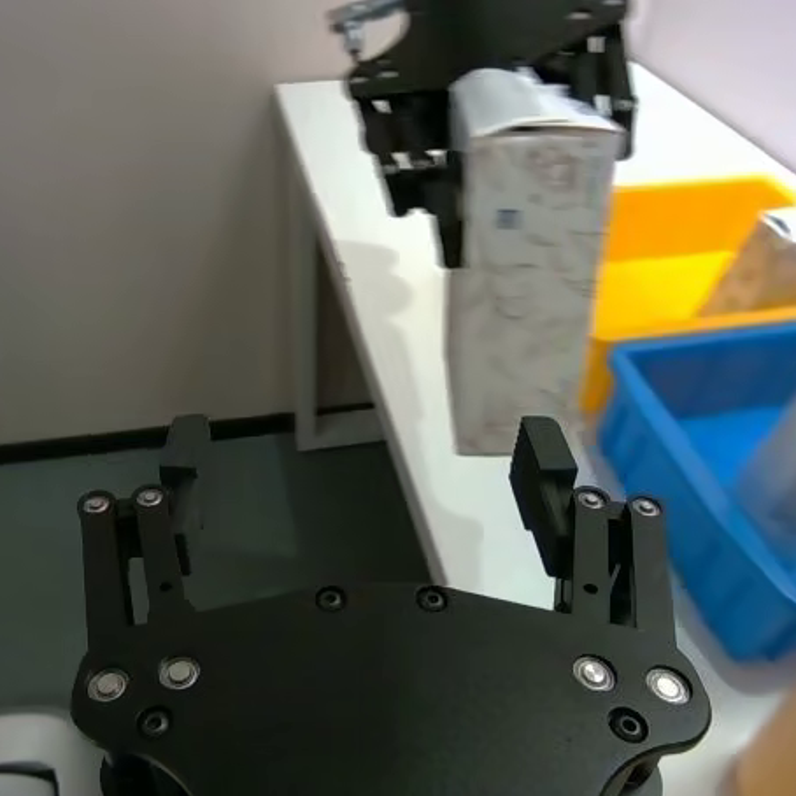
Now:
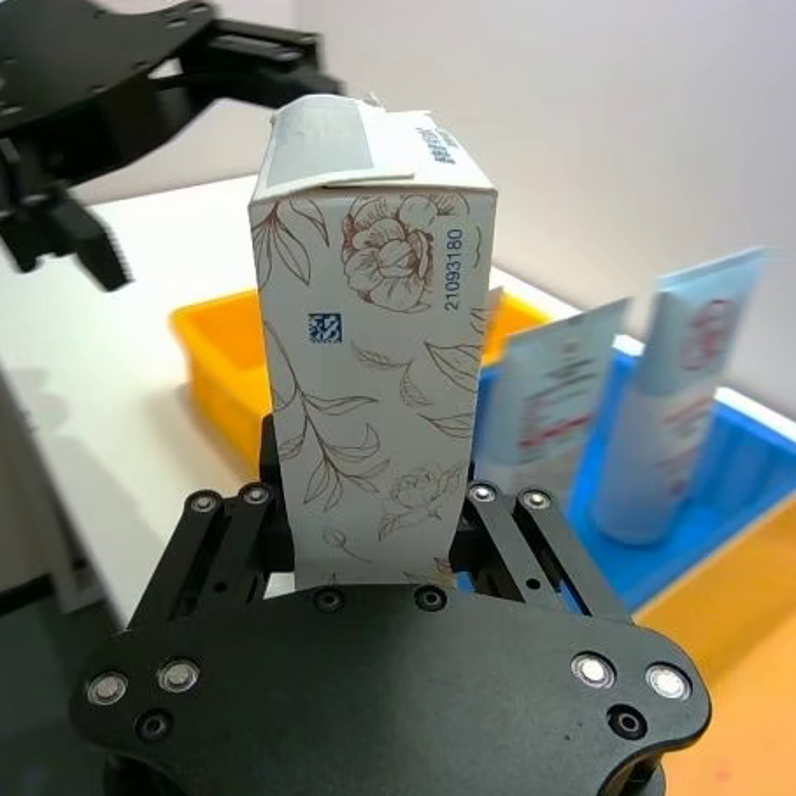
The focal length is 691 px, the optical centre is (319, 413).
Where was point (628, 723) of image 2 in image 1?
on the gripper
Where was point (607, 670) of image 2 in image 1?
on the gripper
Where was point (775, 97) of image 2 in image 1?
out of view
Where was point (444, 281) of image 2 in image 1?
moved
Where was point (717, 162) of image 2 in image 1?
out of view
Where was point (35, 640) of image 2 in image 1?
[271, 466]
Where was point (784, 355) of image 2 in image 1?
out of view
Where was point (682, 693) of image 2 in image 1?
on the gripper
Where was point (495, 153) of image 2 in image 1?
out of view
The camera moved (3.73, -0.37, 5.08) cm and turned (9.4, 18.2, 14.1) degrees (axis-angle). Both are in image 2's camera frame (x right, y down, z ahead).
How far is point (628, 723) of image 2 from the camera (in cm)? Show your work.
In image 1: it moves with the camera, so can't triangulate
Depth by eye ≈ 11.2 cm
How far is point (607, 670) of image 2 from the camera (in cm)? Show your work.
In image 1: it moves with the camera, so can't triangulate
Depth by eye ≈ 11.8 cm
